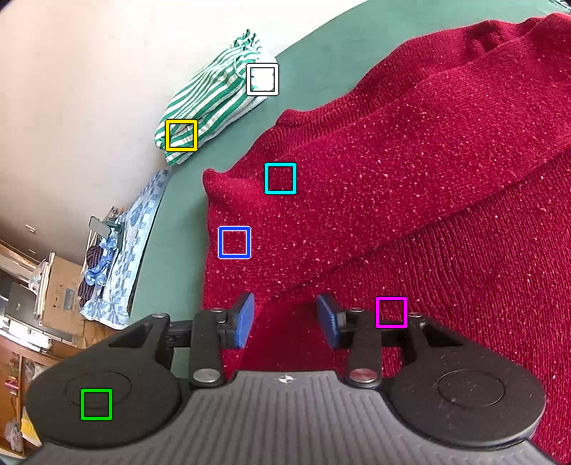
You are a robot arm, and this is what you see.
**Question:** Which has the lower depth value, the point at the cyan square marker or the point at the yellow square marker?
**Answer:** the point at the cyan square marker

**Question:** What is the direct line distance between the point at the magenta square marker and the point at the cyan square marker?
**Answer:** 149 mm

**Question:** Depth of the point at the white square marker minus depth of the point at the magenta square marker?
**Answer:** 234 mm

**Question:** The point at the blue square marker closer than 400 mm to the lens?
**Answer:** yes

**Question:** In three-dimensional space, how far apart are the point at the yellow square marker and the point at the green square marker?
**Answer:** 491 mm

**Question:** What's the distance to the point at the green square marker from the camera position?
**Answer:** 37 mm

